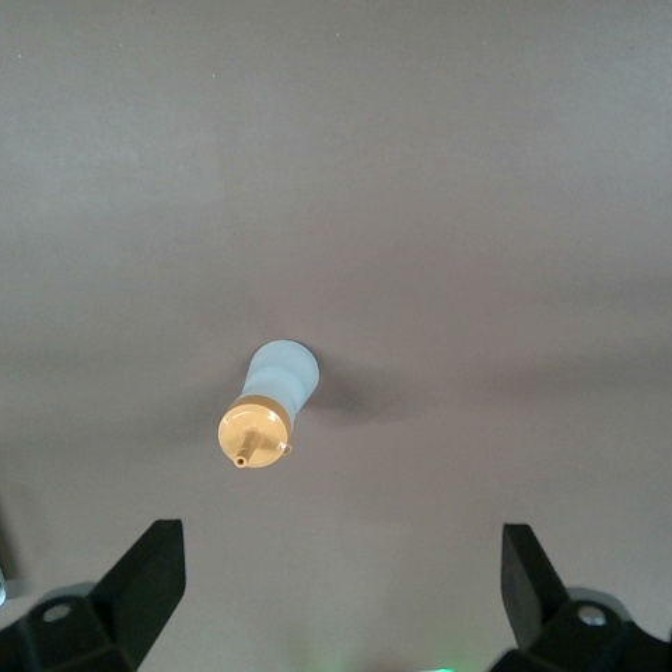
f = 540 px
Q1. Left or right of the claw is the bottle?
A1. left

Q2. What's the approach distance from the fingertips to the bottle, in millimetres? Roughly is fine.
A2. 331

